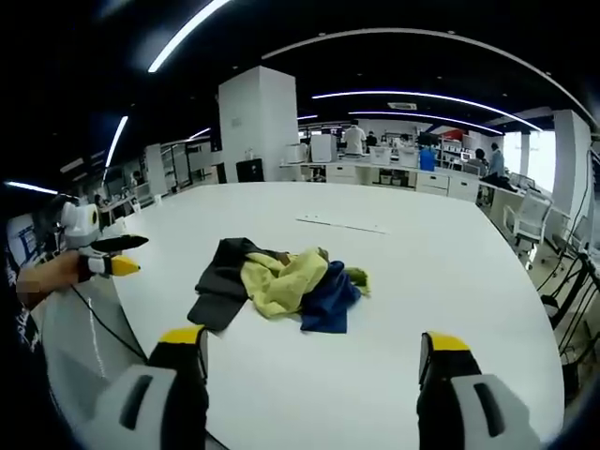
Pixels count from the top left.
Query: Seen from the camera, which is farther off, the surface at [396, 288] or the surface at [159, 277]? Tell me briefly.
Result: Probably the surface at [159, 277].
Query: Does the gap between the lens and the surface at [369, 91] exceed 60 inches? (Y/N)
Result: Y
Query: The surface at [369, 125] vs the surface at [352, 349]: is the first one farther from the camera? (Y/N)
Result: Y
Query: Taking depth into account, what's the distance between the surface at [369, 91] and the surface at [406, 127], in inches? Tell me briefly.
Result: 71.4 inches
